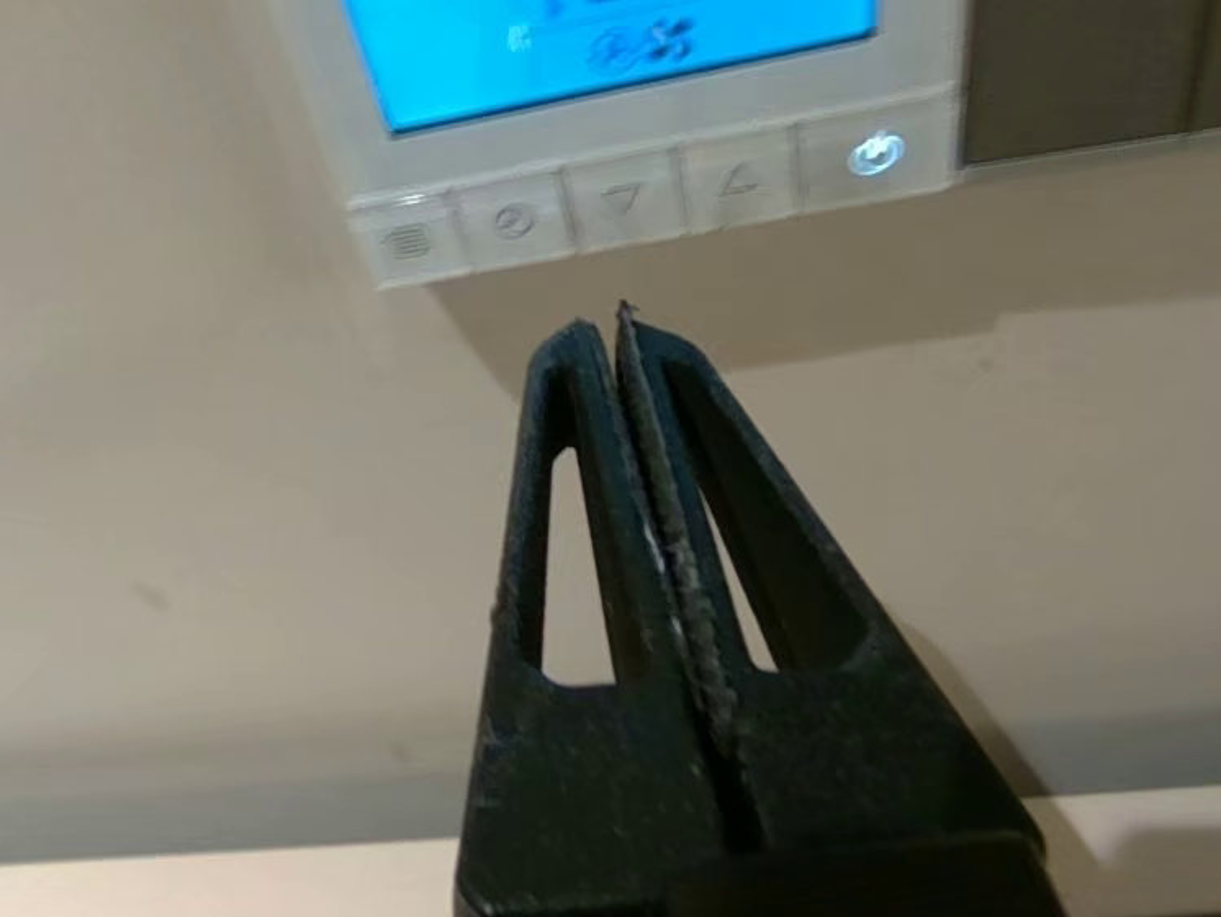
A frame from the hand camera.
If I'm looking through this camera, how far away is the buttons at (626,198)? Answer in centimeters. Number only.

14.7

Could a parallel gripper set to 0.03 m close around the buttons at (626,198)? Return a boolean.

True

